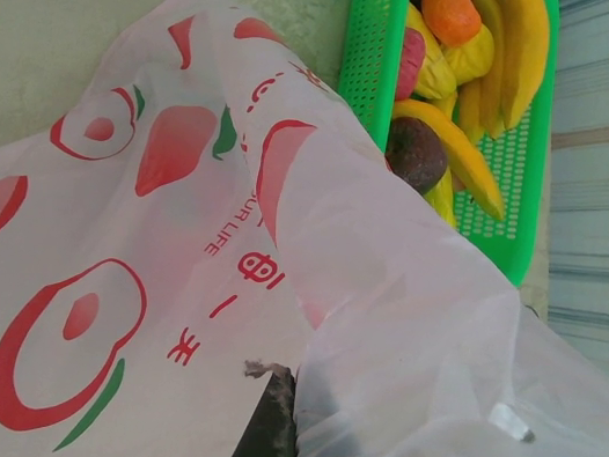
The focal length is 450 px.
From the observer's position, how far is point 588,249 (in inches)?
29.54

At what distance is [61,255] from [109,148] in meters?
0.07

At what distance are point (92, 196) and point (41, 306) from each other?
70mm

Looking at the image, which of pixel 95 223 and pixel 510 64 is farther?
pixel 510 64

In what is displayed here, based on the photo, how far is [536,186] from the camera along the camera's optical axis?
495mm

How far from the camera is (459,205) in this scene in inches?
21.06

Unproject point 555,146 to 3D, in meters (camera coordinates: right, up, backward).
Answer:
(0.432, 0.142, -0.790)

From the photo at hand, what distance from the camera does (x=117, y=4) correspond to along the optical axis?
0.31 metres

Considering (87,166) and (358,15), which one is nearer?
(87,166)

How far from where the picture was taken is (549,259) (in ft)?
2.61

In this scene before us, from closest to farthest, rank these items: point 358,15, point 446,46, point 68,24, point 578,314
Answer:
1. point 68,24
2. point 358,15
3. point 446,46
4. point 578,314

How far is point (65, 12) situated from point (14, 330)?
0.20 meters

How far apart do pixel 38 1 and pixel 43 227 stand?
0.470 feet

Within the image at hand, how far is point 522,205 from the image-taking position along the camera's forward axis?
0.50m

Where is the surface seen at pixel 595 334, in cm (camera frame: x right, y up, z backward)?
(47.4, -17.4, -74.3)

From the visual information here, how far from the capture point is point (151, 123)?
271 millimetres

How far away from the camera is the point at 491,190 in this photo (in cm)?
46.8

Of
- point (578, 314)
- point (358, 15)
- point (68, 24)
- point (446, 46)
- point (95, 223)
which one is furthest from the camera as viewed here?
point (578, 314)

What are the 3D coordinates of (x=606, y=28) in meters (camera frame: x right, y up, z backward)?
(0.479, 0.318, -0.731)

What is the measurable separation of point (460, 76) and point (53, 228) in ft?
1.36

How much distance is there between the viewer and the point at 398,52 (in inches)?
13.54

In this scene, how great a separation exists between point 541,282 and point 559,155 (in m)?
0.23

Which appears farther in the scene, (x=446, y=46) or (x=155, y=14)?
(x=446, y=46)
